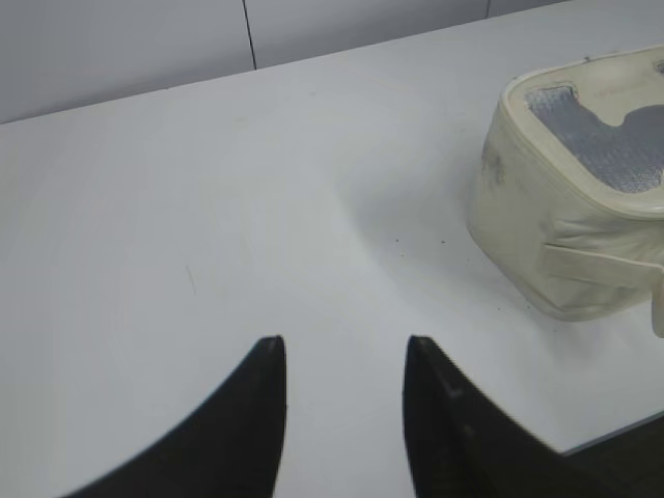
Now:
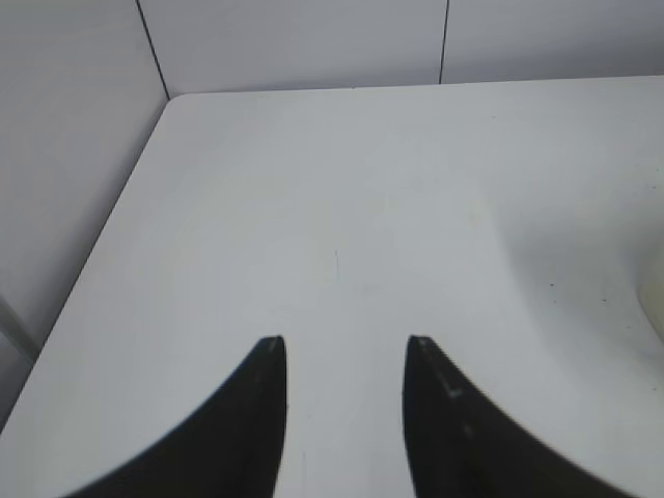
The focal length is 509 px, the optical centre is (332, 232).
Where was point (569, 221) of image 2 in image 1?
[399, 178]
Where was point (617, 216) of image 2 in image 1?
[438, 164]
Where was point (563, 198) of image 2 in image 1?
[391, 158]
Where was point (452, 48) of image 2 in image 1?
[259, 31]
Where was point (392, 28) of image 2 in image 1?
[192, 19]
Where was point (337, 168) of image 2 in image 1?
[170, 175]
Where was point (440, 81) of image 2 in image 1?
[255, 66]
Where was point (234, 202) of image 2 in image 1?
[60, 237]
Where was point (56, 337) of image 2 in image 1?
out of view
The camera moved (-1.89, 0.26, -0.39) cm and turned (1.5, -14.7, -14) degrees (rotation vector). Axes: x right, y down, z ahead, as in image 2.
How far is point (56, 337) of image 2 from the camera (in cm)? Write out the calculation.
Match in image 1: out of view, so can't triangulate
Depth ≈ 44.7 cm
